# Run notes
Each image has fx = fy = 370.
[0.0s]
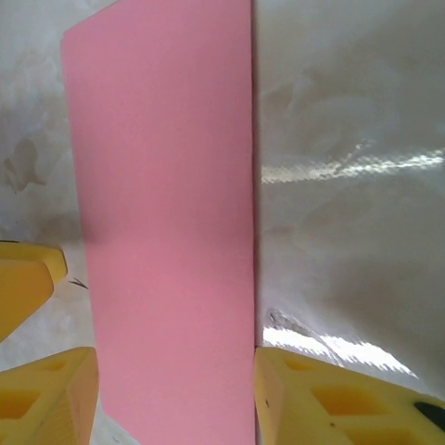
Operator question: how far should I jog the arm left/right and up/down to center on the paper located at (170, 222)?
Left: 0.2 centimetres and up: 1.3 centimetres.

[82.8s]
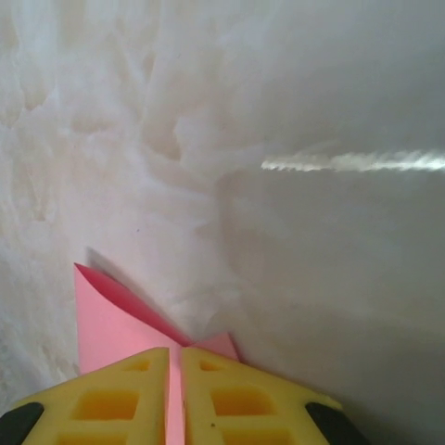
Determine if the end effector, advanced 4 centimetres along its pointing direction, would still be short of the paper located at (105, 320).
No.

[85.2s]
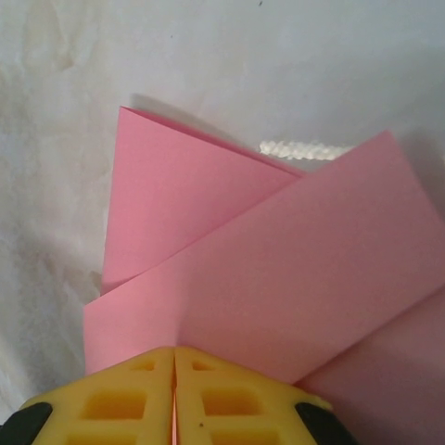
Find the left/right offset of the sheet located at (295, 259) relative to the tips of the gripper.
Right: 2.1 centimetres.

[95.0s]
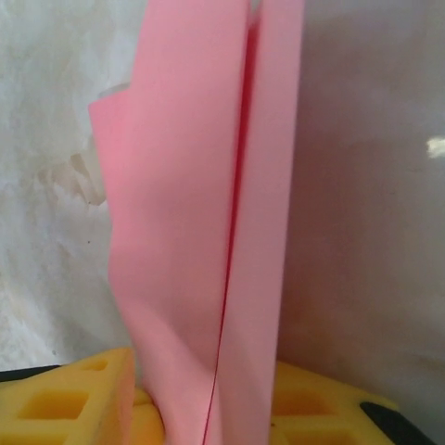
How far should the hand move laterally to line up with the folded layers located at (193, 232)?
Right: 0.4 centimetres.

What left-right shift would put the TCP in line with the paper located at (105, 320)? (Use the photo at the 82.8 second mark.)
Left: 2.3 centimetres.

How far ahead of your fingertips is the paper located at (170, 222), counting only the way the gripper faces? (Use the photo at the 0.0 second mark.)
5.8 centimetres.

